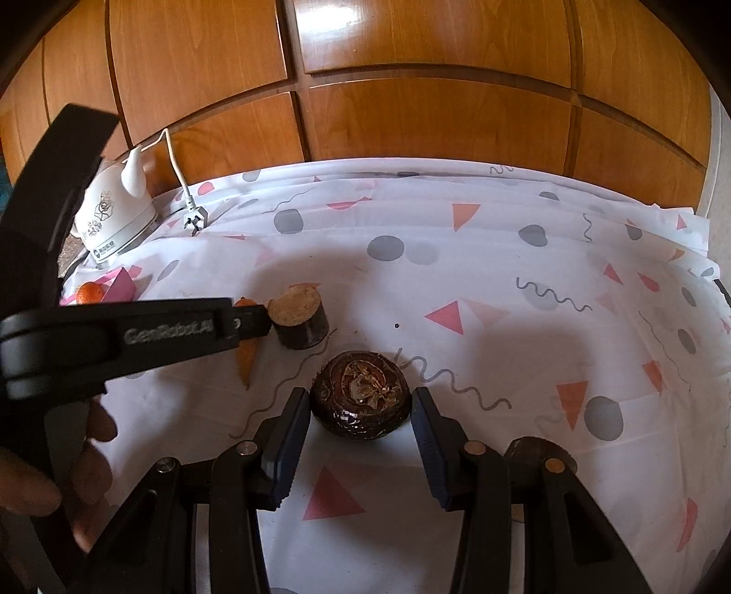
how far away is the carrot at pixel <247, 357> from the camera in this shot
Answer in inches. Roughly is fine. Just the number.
6

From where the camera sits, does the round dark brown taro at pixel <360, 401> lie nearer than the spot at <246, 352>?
yes

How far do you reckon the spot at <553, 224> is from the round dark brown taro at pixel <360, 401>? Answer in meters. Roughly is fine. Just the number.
0.24

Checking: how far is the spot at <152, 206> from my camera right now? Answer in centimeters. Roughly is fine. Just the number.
36

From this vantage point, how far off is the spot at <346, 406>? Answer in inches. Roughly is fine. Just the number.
4

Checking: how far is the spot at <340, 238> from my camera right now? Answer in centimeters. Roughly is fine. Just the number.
24

